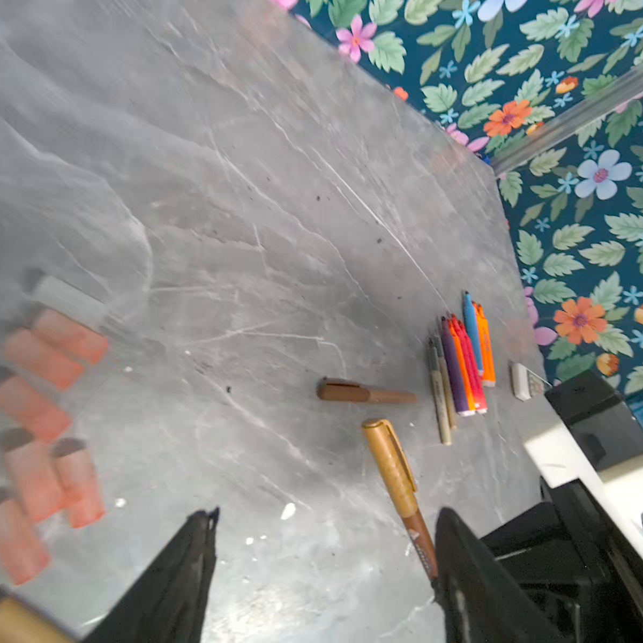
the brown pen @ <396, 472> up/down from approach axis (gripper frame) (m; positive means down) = 0.066
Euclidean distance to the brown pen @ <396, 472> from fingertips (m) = 0.110
